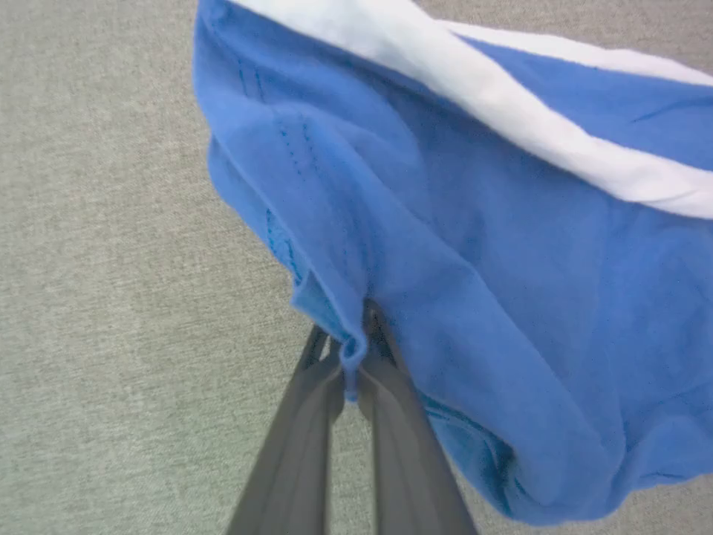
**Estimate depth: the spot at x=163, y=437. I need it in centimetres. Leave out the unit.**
12.6

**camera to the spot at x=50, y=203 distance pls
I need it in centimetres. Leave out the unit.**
13.8

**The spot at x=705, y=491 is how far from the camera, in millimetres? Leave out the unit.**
135

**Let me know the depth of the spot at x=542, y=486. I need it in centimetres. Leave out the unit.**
10.5

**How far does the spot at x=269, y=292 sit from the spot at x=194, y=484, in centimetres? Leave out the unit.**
6.9

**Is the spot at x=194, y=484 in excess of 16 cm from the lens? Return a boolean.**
false

